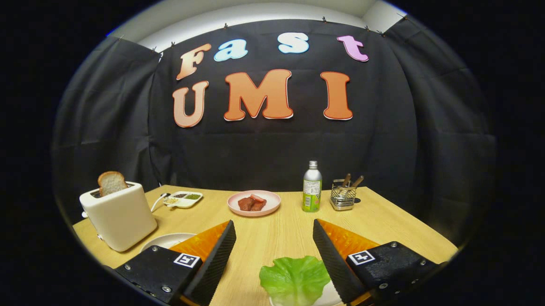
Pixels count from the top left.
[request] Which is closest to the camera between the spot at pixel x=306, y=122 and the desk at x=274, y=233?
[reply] desk at x=274, y=233
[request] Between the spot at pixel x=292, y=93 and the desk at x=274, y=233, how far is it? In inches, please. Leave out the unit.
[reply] 28.5
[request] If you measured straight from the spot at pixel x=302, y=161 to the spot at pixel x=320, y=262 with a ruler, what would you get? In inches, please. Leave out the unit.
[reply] 23.7
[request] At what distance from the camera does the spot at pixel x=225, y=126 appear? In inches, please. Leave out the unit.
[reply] 32.9
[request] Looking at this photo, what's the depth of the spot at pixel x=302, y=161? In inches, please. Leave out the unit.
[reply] 31.2
